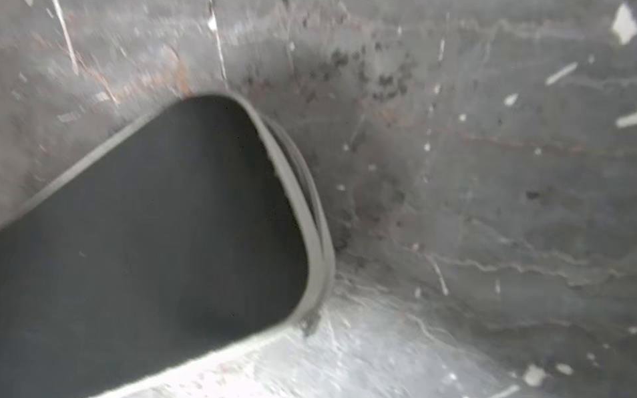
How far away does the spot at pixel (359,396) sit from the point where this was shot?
About 164 millimeters.

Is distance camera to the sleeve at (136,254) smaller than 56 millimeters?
Nope

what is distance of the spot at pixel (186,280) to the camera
126 millimeters from the camera.

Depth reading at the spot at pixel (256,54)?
It's roughly 178 millimeters from the lens.

